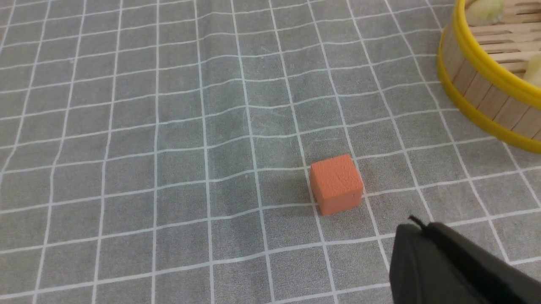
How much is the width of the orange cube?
I'd say 4.2 centimeters.
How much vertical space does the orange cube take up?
I'd say 3.3 centimeters.
